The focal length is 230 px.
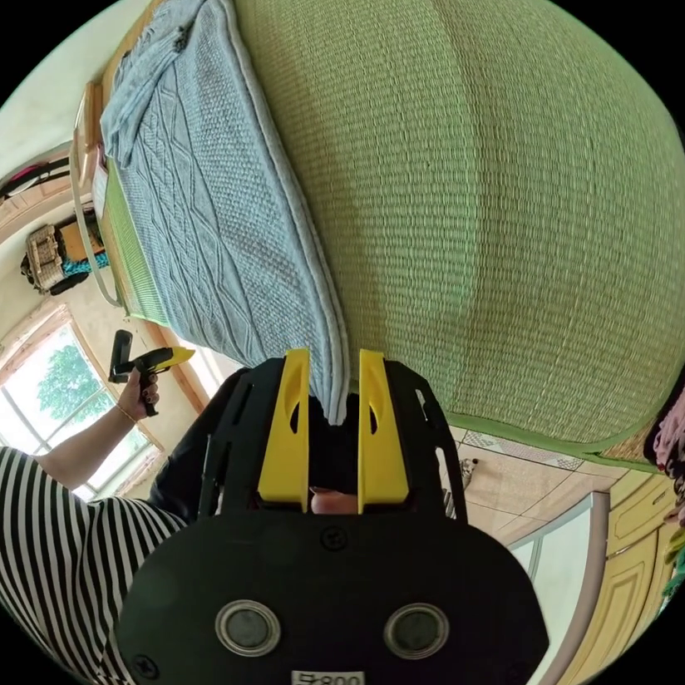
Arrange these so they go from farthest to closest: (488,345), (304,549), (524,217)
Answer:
(488,345)
(524,217)
(304,549)

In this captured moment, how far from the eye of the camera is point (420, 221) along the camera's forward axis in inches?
6.02

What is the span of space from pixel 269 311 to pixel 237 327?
91mm

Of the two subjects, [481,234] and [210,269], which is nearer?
[481,234]

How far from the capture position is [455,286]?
0.160 m

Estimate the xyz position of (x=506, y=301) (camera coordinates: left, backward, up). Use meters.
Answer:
(-0.117, -0.143, 0.031)

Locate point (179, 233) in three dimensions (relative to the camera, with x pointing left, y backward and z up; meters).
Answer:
(0.267, -0.311, 0.186)

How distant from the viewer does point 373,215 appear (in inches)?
6.69

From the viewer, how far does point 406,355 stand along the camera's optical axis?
0.701 feet

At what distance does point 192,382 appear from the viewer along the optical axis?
10.022ft

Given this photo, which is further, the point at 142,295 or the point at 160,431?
the point at 160,431

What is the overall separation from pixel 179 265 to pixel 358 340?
37.3cm

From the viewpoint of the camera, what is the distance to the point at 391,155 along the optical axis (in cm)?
13.8

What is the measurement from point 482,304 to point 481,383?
0.233 feet

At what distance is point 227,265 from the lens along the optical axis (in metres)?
0.285

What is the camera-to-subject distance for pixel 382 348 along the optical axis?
0.225m

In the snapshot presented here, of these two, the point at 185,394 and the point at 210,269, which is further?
the point at 185,394

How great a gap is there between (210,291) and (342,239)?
250mm

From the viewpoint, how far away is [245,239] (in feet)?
0.801

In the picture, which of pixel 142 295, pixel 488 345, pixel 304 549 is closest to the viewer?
pixel 304 549

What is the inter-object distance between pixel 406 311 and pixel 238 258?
210 mm

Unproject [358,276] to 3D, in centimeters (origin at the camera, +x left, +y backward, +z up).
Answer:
(-1.4, -20.4, 5.9)

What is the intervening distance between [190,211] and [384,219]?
28.4cm
